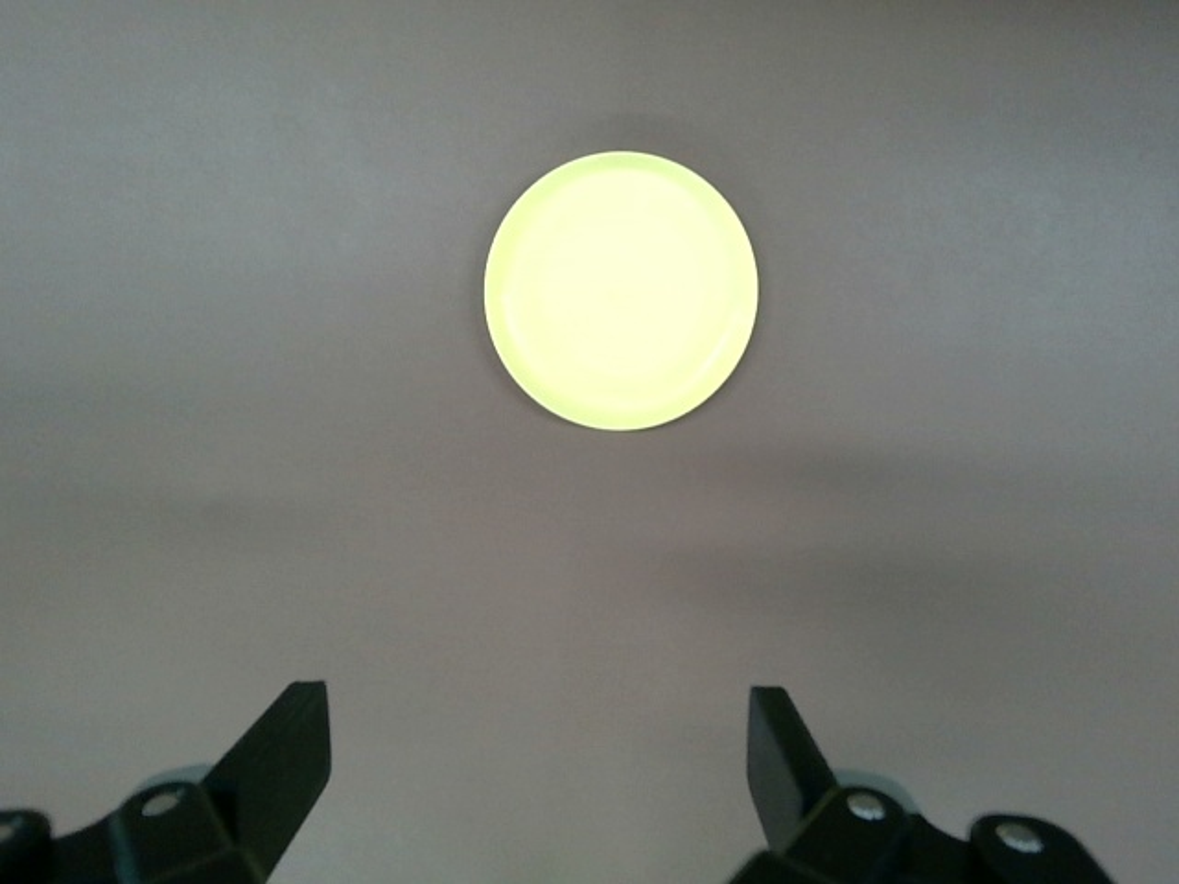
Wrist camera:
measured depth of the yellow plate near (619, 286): 0.495 m
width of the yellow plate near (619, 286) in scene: 0.186 m
